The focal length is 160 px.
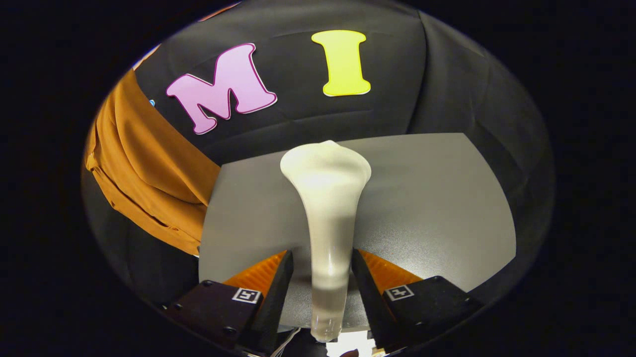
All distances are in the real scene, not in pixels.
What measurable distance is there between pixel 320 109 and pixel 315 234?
0.514 metres

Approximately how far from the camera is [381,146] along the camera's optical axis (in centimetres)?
24.1

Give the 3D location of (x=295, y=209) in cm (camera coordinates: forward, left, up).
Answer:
(21.0, 3.5, -3.8)

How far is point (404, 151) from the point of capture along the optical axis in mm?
226

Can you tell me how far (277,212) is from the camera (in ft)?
0.698

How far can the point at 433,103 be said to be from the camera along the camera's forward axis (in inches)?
16.94

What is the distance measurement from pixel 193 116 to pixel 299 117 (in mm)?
454

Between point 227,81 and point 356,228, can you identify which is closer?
point 356,228

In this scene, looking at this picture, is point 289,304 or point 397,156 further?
point 397,156

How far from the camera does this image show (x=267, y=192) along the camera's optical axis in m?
0.233

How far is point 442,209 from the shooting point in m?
0.170

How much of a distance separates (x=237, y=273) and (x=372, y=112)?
0.673 metres

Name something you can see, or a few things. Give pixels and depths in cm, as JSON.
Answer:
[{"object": "garment steamer", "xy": [328, 218], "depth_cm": 16.4}, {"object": "grey worktop", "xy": [437, 198], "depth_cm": 17.9}]

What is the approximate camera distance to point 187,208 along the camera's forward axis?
20.4 cm

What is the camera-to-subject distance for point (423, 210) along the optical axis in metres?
0.176

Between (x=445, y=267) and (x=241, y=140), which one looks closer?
(x=445, y=267)

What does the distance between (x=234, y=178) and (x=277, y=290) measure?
0.243 meters

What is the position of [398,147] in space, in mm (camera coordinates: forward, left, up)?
(233, -121, 69)
